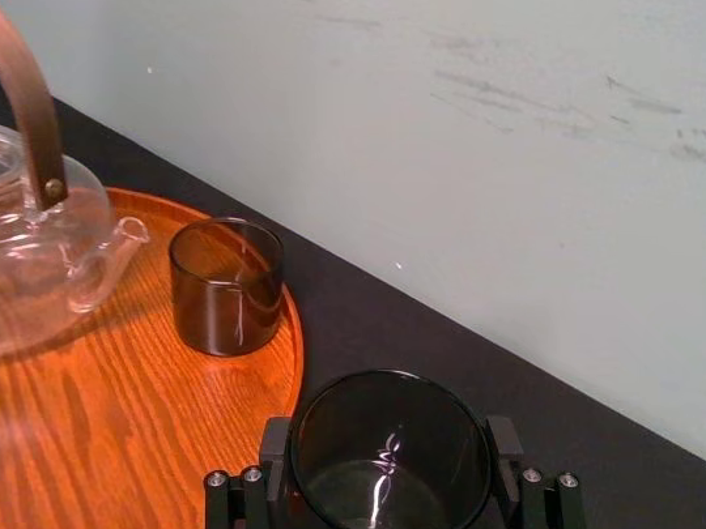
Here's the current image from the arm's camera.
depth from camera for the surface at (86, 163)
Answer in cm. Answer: 49.7 centimetres
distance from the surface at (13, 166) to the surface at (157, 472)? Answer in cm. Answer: 17.6 centimetres
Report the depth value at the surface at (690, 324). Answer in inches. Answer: 11.5 inches
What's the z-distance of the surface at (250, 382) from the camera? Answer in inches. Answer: 11.9 inches
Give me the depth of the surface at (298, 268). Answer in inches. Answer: 16.2 inches
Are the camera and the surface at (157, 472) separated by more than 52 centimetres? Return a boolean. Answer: false
